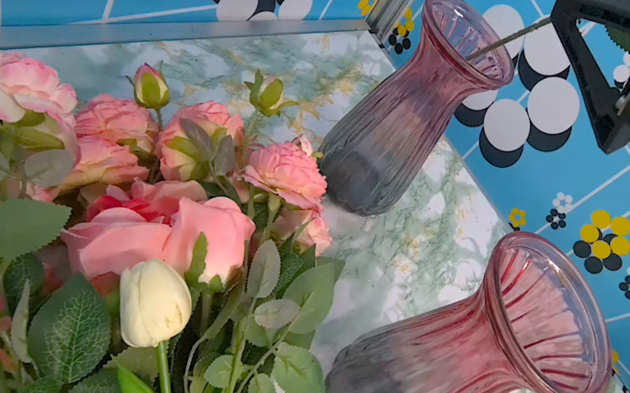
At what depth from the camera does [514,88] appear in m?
0.647

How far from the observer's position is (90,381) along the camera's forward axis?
278 mm

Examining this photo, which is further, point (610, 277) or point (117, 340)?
point (610, 277)

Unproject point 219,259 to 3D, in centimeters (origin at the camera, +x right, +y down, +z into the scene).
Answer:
(-5.9, 4.0, 31.9)

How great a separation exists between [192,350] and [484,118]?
0.571 metres

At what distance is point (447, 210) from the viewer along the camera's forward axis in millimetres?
591

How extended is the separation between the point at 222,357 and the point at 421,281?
26.9 centimetres

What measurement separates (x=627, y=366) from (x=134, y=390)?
706 millimetres

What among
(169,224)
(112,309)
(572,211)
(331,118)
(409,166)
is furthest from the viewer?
(572,211)

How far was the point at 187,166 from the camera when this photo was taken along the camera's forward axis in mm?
390

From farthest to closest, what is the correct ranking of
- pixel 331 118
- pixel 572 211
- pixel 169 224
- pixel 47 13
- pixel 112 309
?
pixel 572 211, pixel 331 118, pixel 47 13, pixel 169 224, pixel 112 309

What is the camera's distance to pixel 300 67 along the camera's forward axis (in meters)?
0.605

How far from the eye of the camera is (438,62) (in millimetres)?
358

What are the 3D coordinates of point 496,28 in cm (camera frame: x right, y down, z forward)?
(27.8, -24.0, 64.4)

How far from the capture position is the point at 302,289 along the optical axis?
34.5cm

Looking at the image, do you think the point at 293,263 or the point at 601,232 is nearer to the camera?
the point at 293,263

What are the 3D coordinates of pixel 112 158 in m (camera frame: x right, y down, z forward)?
(-0.138, -0.025, 0.361)

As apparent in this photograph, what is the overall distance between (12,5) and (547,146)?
63.9cm

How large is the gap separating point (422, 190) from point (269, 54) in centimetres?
25.3

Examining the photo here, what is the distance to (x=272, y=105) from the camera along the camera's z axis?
0.419 m

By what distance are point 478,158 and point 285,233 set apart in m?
0.479

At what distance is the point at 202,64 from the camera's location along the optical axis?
0.528m

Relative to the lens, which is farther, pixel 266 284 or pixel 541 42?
pixel 541 42
